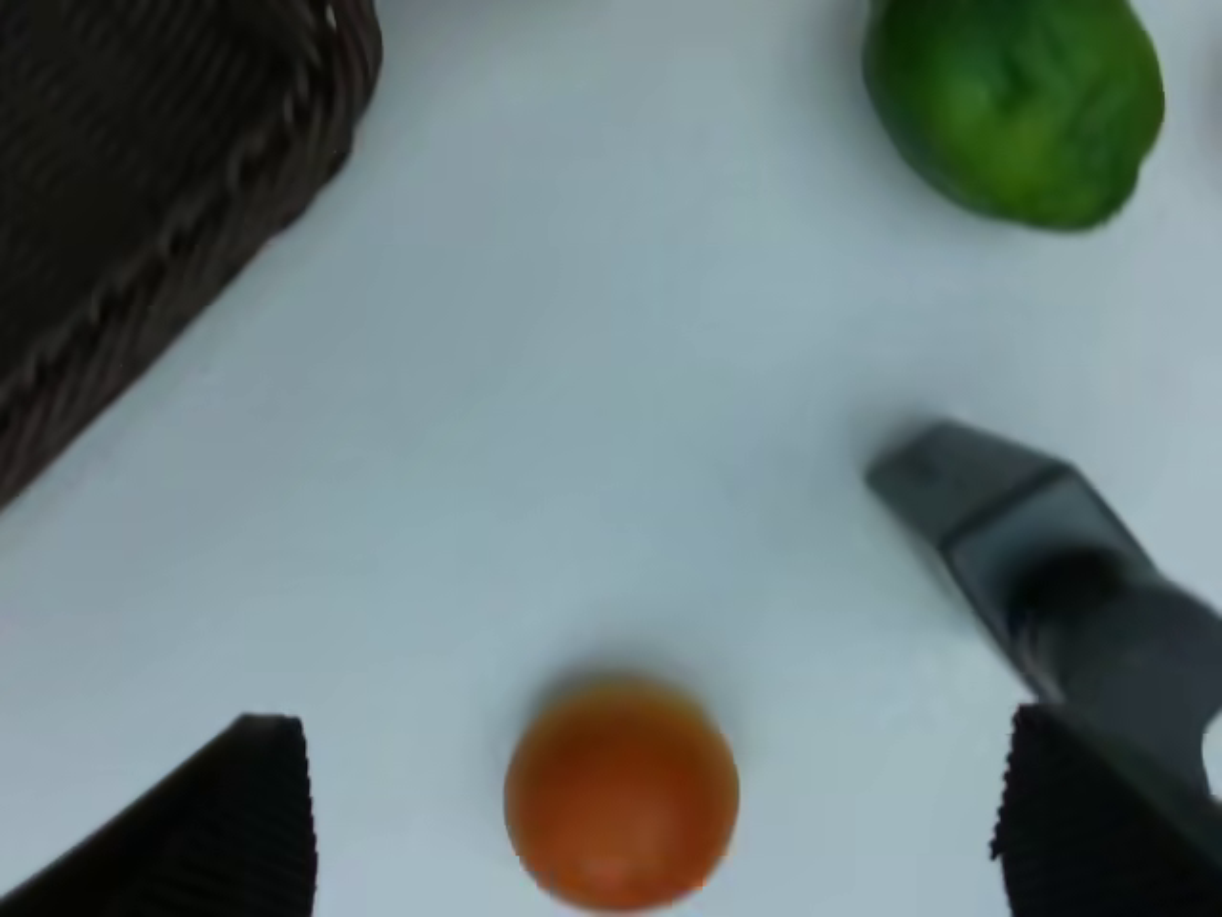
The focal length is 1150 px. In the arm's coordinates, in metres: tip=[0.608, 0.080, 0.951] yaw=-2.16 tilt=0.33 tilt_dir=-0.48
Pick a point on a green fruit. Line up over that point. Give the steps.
Green fruit: at (1024, 104)
Spot straight below the gripper: (656, 509)
Error right in the image ~ 0.085 m
Error up in the image ~ 0.099 m
Image right, in the arm's axes = (cos(yaw), sin(yaw)) = (cos(-2.16), sin(-2.16)) = (-0.556, -0.831)
Image up, in the arm's axes = (-sin(yaw), cos(yaw)) = (0.831, -0.556)
Move = error right * image right + error up * image up = 0.085 * (-0.556, -0.831) + 0.099 * (0.831, -0.556) = (0.035, -0.126) m
New position = tip + move = (0.608, 0.080) + (0.035, -0.126) = (0.643, -0.046) m
Distance to move = sqrt(0.035**2 + (-0.126)**2) = 0.131 m
Lined up before the move (within 0.02 m)? 0.131 >= 0.02, so no
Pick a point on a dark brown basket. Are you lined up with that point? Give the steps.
Dark brown basket: at (176, 128)
Spot straight below the gripper: (656, 509)
Error right in the image ~ -0.130 m
Error up in the image ~ 0.107 m
Image right, in the arm's axes = (cos(yaw), sin(yaw)) = (cos(-2.16), sin(-2.16)) = (-0.556, -0.831)
Image up, in the arm's axes = (-sin(yaw), cos(yaw)) = (0.831, -0.556)
Move = error right * image right + error up * image up = -0.130 * (-0.556, -0.831) + 0.107 * (0.831, -0.556) = (0.161, 0.049) m
New position = tip + move = (0.608, 0.080) + (0.161, 0.049) = (0.769, 0.129) m
Distance to move = sqrt(0.161**2 + 0.049**2) = 0.168 m
Lined up (within 0.02 m)? 0.168 >= 0.02, so no
